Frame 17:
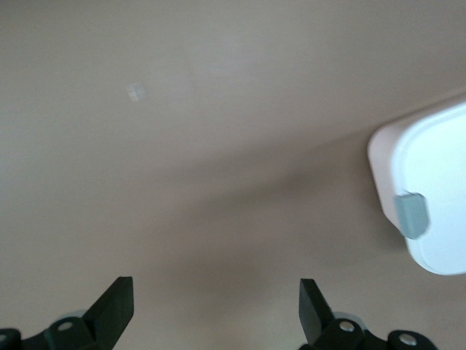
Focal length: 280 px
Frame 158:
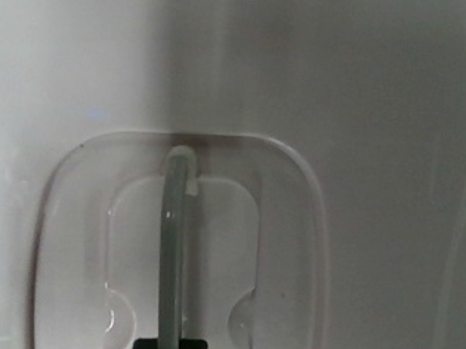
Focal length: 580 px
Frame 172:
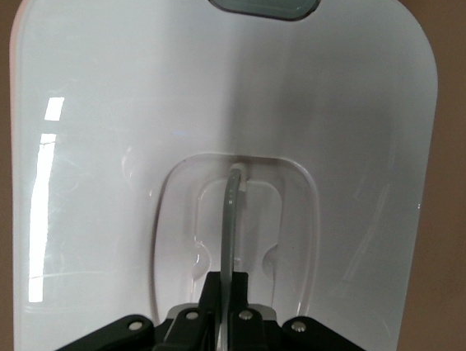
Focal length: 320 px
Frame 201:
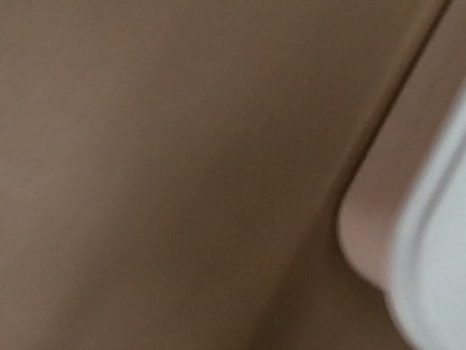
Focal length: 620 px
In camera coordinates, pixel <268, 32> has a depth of 40.2 centimetres.
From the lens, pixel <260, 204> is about 40.8 centimetres away.
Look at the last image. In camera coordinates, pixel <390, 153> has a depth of 38.9 centimetres.
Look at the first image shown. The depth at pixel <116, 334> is 12.8 centimetres.
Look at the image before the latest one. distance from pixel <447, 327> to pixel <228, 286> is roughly 38.6 centimetres
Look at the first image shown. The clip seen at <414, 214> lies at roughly 38.0 centimetres from the camera.
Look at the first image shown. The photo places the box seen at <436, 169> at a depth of 36.6 centimetres.
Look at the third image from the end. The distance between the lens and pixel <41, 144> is 18.7 centimetres.
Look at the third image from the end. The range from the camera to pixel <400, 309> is 21.9 centimetres.
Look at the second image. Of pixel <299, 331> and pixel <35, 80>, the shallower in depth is pixel <35, 80>.
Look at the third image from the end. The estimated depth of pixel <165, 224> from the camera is 18.2 centimetres.
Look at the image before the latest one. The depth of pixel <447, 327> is 38.8 centimetres.
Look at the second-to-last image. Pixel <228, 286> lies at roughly 15.1 centimetres from the camera.
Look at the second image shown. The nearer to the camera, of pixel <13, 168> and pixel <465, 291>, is pixel <13, 168>.
